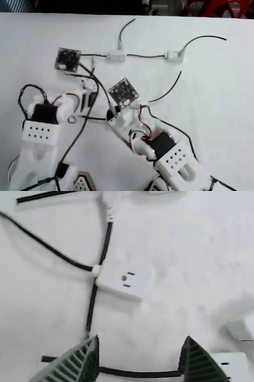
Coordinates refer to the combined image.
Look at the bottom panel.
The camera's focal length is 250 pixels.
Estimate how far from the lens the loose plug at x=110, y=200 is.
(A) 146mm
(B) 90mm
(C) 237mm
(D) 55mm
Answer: C
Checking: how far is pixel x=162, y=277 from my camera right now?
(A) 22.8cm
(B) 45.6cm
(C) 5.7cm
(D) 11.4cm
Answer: A
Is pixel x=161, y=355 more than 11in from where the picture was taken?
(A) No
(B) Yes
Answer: A
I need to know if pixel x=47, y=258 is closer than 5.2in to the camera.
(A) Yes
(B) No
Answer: B
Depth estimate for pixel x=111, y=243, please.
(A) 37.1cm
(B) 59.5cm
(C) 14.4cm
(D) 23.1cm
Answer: D
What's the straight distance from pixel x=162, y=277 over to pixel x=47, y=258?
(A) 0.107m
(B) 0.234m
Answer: A
